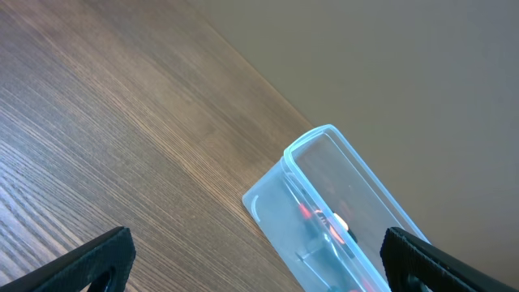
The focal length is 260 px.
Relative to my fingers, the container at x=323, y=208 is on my right.
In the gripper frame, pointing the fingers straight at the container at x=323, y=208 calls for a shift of 0.06 m to the right and 0.09 m down.
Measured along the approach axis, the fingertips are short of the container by 0.13 m.
